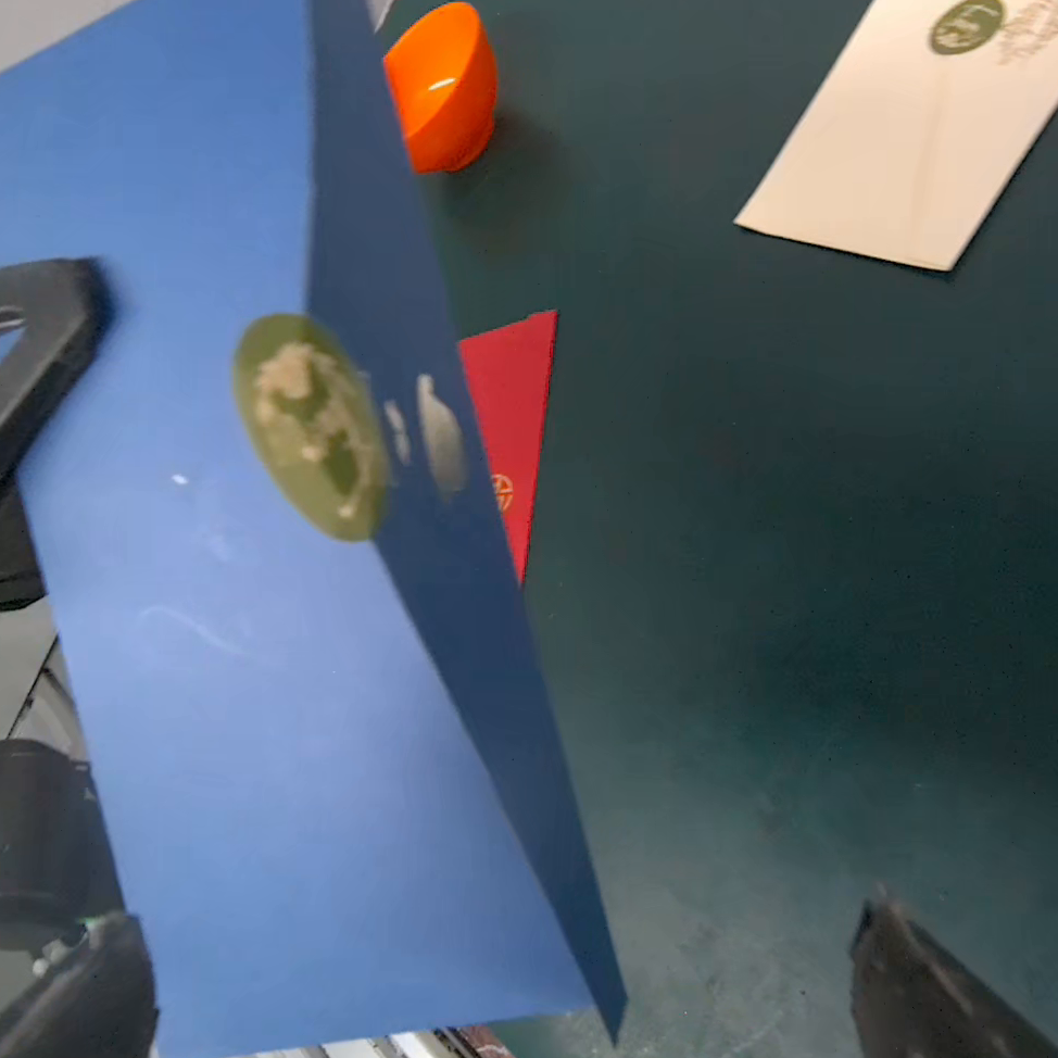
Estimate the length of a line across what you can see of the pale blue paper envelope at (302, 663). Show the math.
True size: about 20.2 cm
Edges: (137, 1), (394, 1030)
Size in the image = sqrt((394 - 137)^2 + (1030 - 1)^2) = 1061 px
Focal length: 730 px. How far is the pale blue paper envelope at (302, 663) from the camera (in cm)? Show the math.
Depth = focal length * true size / size in the image = 730 * 20.2 / 1061 = 13.9 cm
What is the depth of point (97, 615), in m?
0.150
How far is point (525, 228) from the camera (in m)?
0.470
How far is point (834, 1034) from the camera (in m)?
0.241
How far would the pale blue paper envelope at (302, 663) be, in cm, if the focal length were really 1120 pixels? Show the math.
Depth = focal length * true size / size in the image = 1120 * 20.2 / 1061 = 21.3 cm
